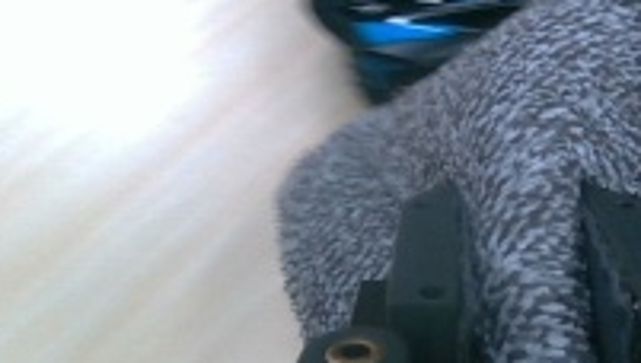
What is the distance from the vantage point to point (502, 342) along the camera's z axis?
7.5cm

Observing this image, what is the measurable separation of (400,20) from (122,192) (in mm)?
97

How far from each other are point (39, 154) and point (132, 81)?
0.037 meters

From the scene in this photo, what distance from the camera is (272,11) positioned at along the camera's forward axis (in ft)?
0.851

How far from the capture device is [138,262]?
0.204 meters

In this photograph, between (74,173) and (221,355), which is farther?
(74,173)

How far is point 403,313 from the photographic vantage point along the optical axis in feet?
0.225

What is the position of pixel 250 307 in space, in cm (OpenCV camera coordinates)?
(-1.8, 3.4, 19.0)

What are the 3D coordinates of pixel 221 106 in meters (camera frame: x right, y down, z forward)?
(-0.031, -0.024, 0.235)

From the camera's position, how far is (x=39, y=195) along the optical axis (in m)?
0.224

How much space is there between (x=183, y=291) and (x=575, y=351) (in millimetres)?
140

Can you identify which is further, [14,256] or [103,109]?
[103,109]

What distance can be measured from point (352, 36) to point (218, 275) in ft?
0.253

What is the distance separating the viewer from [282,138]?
223 mm

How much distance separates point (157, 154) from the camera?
0.744 feet

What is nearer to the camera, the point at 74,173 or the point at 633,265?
the point at 633,265

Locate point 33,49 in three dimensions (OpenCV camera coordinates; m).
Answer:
(-0.098, -0.046, 0.264)

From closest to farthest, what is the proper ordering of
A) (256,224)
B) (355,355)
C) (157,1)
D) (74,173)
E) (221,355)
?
(355,355)
(221,355)
(256,224)
(74,173)
(157,1)

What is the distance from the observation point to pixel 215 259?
201mm

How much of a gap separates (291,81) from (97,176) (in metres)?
0.067

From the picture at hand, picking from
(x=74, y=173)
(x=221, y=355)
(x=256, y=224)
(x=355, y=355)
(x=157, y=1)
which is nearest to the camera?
(x=355, y=355)

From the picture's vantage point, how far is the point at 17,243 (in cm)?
21.5

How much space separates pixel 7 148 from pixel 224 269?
3.44 inches
